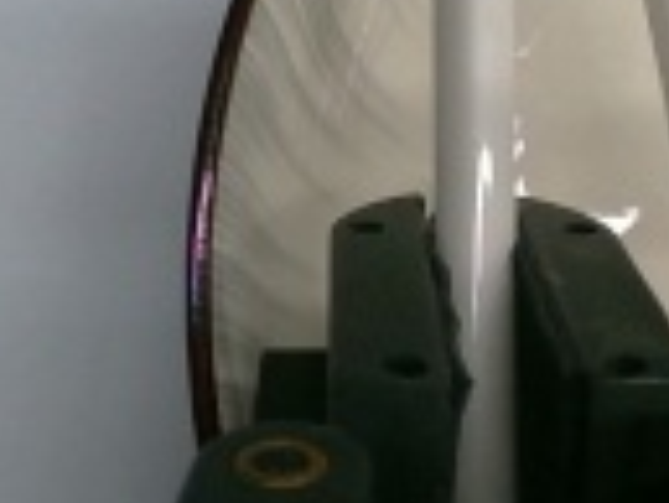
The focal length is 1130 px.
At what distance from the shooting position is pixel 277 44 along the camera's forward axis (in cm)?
10.2

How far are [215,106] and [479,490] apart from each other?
0.125ft

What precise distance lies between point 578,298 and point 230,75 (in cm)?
3.4

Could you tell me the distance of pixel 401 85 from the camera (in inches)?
4.78

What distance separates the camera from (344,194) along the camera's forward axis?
0.11 m

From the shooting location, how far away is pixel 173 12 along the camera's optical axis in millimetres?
132

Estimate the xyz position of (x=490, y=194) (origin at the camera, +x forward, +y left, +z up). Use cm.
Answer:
(9.8, -1.4, 0.5)

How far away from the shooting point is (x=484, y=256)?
97mm

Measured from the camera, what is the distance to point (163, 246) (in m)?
0.12

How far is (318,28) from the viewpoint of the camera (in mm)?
110

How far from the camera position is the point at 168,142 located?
126 mm

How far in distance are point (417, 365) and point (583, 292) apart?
0.052 ft

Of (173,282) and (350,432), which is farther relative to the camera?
(173,282)

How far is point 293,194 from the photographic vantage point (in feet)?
0.34

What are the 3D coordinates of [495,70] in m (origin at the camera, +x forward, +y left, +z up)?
(0.100, -0.014, 0.016)

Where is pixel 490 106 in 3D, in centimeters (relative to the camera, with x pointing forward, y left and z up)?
(10.0, -1.4, 1.3)

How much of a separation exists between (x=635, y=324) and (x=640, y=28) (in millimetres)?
67
